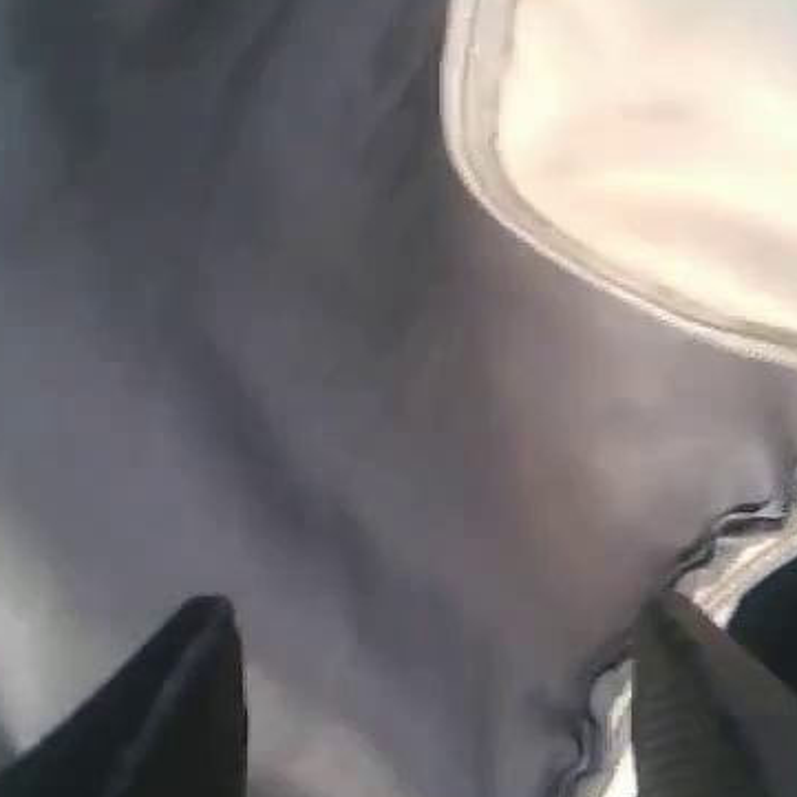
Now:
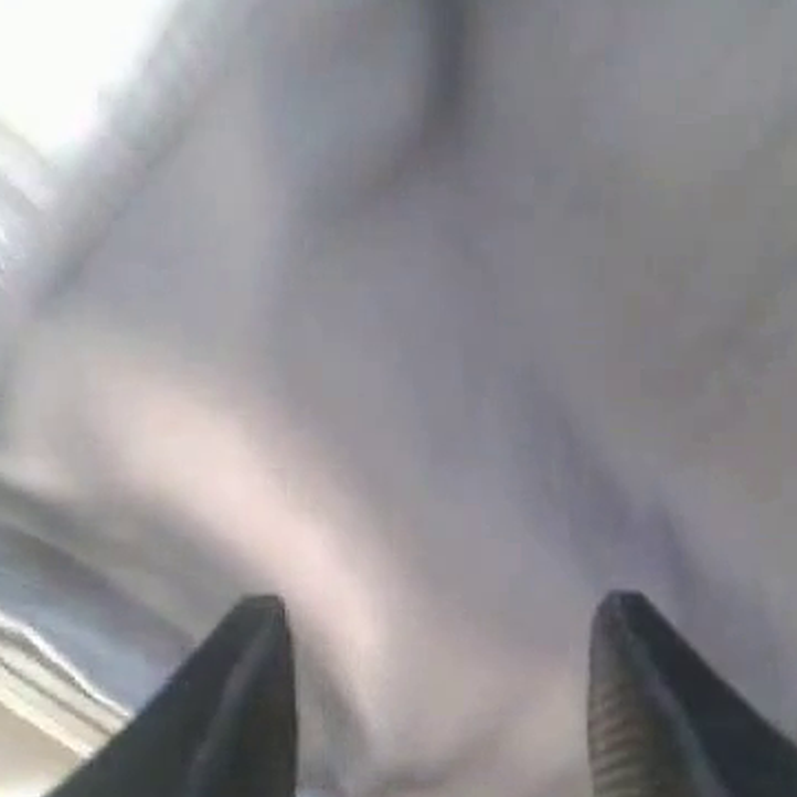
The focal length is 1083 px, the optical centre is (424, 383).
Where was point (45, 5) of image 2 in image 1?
out of view
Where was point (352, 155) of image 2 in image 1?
out of view
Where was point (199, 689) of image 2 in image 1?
on the gripper
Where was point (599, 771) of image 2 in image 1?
on the gripper
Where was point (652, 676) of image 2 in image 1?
on the gripper
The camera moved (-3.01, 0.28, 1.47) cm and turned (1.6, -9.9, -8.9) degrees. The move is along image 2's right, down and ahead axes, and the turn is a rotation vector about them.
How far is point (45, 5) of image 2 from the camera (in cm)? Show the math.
In image 1: out of view, so can't triangulate
Depth by eye ≈ 25.3 cm
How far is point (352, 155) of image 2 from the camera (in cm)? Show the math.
In image 1: out of view, so can't triangulate
Depth by eye ≈ 21.2 cm
